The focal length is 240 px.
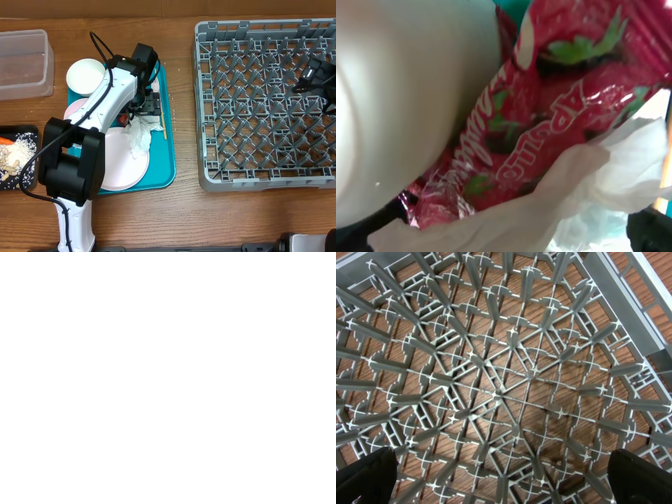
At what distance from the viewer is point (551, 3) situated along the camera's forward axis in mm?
65

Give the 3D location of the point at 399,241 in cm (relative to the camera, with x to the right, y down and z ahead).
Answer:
(-3.2, 3.5, 7.5)

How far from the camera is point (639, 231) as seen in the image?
8.3 cm

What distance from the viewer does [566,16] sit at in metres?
0.065

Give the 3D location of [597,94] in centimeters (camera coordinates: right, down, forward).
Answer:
(2.8, -0.9, 7.1)

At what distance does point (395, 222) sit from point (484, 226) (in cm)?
3.6

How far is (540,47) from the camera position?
0.226 feet

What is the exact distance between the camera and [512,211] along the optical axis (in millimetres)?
73

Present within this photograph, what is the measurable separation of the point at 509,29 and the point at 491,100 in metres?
0.048

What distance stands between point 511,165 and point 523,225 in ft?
0.062

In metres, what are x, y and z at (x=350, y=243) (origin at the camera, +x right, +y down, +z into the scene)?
(-0.042, 0.032, 0.067)

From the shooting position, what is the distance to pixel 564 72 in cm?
7.2

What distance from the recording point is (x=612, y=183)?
0.078 meters

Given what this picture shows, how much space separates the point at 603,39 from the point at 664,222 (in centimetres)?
6.0

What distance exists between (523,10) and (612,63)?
0.053 meters

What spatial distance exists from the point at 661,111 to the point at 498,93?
0.088 metres

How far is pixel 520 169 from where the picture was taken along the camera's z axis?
0.079 m

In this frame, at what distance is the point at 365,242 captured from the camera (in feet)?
0.239
